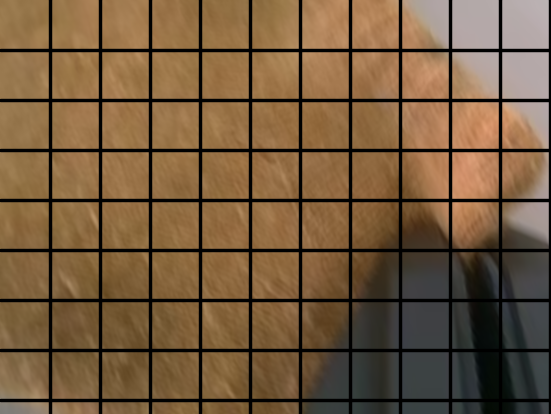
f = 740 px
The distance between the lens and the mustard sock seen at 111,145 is 3.8in.
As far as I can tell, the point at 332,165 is 3.8in from the camera.
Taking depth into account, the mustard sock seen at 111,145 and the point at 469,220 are 1.8in apart.
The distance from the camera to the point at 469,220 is 3.3in.
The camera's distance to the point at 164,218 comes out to 3.7in.
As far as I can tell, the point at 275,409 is 3.5in from the camera.
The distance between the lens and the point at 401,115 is 3.7in.
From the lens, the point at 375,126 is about 3.8in away.
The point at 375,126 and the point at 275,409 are 1.5in apart.
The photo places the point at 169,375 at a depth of 3.5in.
